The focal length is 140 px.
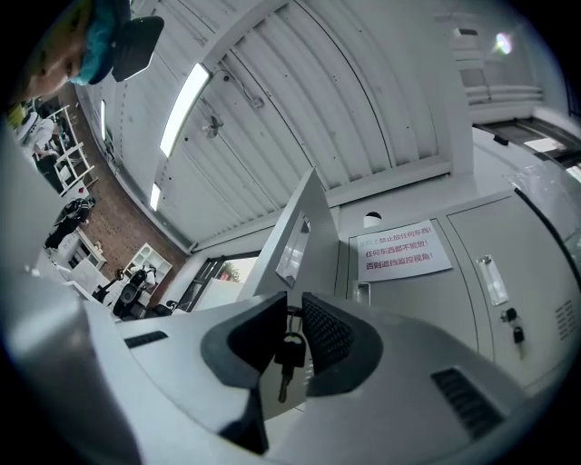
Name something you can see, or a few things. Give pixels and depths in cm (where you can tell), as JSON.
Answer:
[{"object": "key", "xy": [290, 350]}, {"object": "paper notice", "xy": [401, 248], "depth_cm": 29.1}]

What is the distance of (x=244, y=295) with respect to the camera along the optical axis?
120 mm

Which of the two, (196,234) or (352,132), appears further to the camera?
(196,234)

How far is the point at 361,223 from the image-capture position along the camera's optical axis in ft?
3.467

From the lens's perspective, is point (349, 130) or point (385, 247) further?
point (349, 130)

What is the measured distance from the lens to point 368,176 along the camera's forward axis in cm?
123.6

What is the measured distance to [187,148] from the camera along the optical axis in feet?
5.032

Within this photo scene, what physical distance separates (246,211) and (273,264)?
2.168 meters

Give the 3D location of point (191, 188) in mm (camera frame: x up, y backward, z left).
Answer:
(730, -2116, 1861)

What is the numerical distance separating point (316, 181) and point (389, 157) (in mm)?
1265

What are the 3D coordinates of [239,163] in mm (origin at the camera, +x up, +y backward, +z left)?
(802, -1553, 673)

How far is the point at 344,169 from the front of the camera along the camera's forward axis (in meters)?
1.283

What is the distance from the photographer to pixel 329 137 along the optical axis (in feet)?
3.654

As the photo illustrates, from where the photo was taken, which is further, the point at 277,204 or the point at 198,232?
the point at 198,232

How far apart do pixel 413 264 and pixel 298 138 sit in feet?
4.445

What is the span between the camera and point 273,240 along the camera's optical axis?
15.4cm

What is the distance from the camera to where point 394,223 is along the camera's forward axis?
351mm

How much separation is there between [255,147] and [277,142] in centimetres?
27.0
